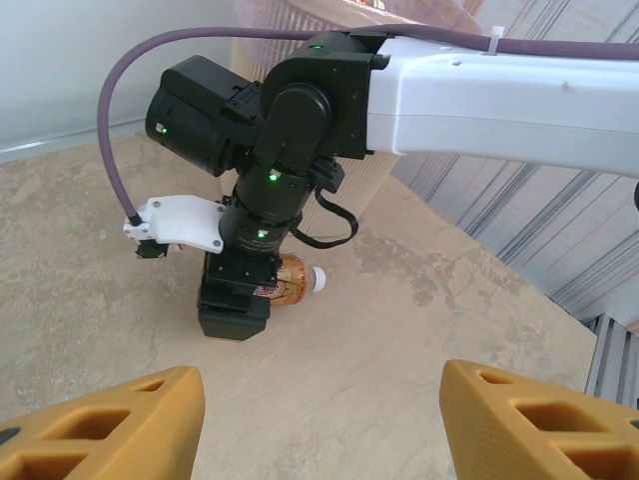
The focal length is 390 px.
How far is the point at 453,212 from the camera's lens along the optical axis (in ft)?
2.49

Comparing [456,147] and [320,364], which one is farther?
[320,364]

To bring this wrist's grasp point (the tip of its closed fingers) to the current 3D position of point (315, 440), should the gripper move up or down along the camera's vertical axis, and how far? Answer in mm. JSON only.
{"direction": "down", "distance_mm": 158}

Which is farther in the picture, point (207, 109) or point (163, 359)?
point (163, 359)

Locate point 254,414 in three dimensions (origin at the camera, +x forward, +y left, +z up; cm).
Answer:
(36.4, 5.8, -16.6)

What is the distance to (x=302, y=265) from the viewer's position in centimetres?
43.6

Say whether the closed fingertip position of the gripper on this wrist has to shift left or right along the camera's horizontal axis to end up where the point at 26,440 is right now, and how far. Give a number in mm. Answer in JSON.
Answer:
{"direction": "left", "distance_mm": 46}

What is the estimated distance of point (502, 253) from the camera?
72.8cm

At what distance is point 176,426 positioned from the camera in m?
0.08

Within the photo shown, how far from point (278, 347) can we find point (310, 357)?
0.04 metres

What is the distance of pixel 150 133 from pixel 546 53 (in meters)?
0.25

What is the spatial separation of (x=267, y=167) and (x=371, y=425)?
0.29 metres

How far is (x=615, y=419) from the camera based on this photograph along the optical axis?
0.06 metres

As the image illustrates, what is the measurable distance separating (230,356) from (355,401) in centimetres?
13.9

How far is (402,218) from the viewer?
0.65 meters

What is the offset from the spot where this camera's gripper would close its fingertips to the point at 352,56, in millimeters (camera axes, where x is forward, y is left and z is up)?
(114, -19, 131)

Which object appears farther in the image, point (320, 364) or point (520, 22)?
point (520, 22)

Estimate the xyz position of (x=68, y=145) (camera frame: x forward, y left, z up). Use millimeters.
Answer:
(528, 339, 126)

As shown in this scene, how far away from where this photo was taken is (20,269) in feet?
1.26

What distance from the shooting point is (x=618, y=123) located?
180 millimetres

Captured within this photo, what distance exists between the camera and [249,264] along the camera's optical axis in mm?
323

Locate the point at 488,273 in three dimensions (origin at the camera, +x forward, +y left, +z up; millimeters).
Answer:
(628, -281, -58)

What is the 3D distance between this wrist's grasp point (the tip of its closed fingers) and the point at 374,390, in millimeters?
359

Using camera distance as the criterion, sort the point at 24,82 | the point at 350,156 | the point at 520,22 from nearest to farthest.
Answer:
the point at 350,156
the point at 24,82
the point at 520,22

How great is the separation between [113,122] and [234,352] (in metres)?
0.42

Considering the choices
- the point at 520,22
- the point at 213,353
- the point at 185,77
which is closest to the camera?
the point at 185,77

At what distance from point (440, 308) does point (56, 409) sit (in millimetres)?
522
